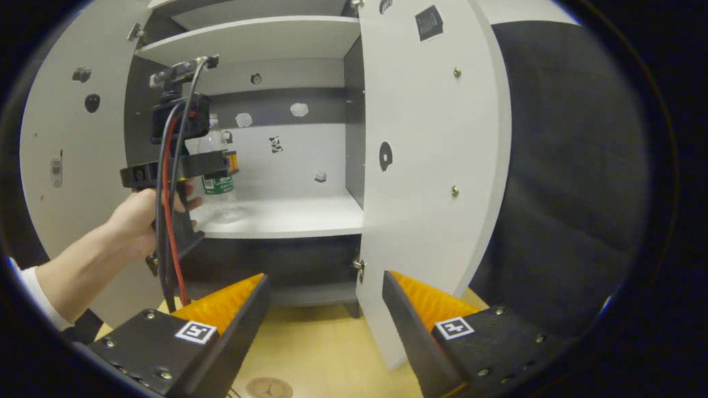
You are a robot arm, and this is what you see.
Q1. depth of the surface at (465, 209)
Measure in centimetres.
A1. 16.2 cm

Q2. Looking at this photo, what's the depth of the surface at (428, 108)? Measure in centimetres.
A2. 19.2 cm

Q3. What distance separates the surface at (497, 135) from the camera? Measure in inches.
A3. 4.6 in

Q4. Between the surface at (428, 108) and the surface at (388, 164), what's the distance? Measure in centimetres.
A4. 12.3 cm

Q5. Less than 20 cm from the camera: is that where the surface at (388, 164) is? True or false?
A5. False

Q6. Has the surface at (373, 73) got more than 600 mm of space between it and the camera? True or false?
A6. False

